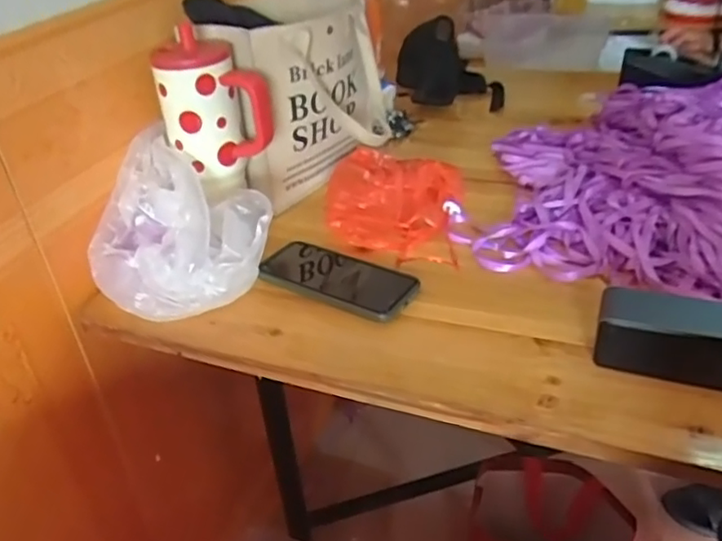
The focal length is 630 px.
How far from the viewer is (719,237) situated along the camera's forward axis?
2.056ft

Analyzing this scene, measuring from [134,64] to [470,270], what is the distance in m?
0.454

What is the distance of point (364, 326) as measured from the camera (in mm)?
612

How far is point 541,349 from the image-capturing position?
571 mm

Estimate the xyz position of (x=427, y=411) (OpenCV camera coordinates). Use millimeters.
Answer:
(55, 118, 534)

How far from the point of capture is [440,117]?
103.7cm

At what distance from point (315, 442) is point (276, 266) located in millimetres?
628

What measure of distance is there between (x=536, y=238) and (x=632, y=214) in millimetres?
101

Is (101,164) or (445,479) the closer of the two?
(101,164)

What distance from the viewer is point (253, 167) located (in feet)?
2.519

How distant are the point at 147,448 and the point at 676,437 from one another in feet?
2.091

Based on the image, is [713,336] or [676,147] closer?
[713,336]

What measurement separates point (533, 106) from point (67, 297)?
0.763 m

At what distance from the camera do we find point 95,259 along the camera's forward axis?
0.651m

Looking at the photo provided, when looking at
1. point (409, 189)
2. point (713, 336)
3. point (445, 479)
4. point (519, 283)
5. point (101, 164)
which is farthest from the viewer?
point (445, 479)

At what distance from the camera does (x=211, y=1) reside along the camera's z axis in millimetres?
768

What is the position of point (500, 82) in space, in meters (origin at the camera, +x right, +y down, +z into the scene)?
(0.243, -0.329, 1.116)

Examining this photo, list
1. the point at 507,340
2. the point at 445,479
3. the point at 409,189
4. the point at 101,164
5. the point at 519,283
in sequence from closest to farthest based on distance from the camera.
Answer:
the point at 507,340 → the point at 519,283 → the point at 101,164 → the point at 409,189 → the point at 445,479

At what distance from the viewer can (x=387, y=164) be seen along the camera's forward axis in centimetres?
82.1

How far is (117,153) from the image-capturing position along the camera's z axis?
2.440ft

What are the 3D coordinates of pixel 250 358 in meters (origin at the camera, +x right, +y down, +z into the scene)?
(-0.103, 0.081, 0.584)

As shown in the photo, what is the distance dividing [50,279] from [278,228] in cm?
26.6

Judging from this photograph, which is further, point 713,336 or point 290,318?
point 290,318
